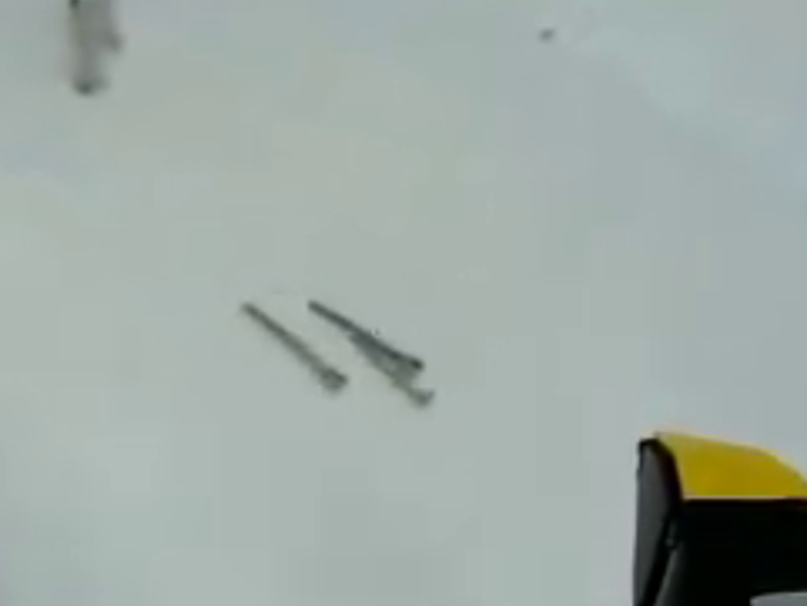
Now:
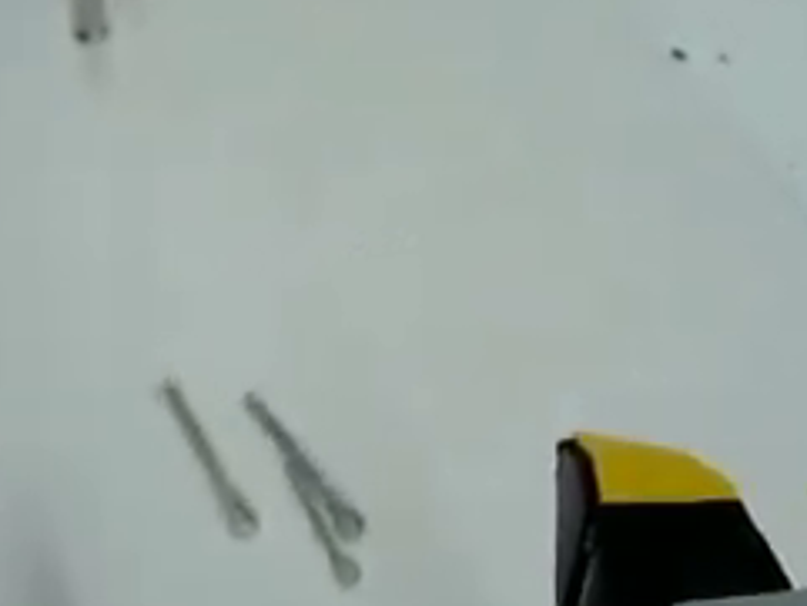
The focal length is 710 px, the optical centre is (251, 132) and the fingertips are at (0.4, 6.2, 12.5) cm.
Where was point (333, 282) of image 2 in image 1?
[343, 220]
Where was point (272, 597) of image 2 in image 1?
[374, 428]
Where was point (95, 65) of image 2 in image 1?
[103, 108]
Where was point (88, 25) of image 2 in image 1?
[89, 78]
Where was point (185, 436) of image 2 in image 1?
[273, 336]
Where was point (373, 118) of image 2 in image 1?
[334, 113]
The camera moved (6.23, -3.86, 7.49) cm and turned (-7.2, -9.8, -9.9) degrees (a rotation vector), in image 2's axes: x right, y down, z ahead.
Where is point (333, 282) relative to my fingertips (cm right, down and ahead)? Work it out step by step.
Match in image 1: (343, 220)
Lens distortion: small
Corrected for the turn = (343, 220) rotated by (7.2, 9.8, 9.9) degrees = (459, 158)
Shift in x = 459 − 333 = 126 px
Pixels from centre = 459 − 251 = 208 px
Depth = (focal length × move right − pixels from centre × move ahead) ÷ shift = (710 × 6.23 − 208 × 7.49) ÷ 126 = (4423.3 − 1557.92) ÷ 126 = 2865.38 ÷ 126 = 22.7 cm
Right of the camera = (x − centre x) × depth ÷ focal length = (333 − 251) × 22.7 ÷ 710 = 2.6 cm
Down from the camera = (y − centre y) × depth ÷ focal length = (282 − 132) × 22.7 ÷ 710 = 4.8 cm
Offset = (right, down, depth) − fingertips = (2.6, 4.8, 22.7) − (0.4, 6.2, 12.5) = (2.2, -1.4, 10.2) cm
If I closed now, would that point be between the fingertips? no
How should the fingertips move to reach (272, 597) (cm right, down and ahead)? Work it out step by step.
Match in image 1: (374, 428)
Lens distortion: too large to triangulate
Depth by eye ≈ 15.9 cm
Right of the camera ≈ 0.6 cm
Down from the camera ≈ 12.3 cm
Offset = (right, down, depth) − fingertips = (0.6, 12.3, 15.9) − (0.4, 6.2, 12.5) = (0.2, 6.1, 3.4) cm
If I closed now, would that point be between the fingertips? no
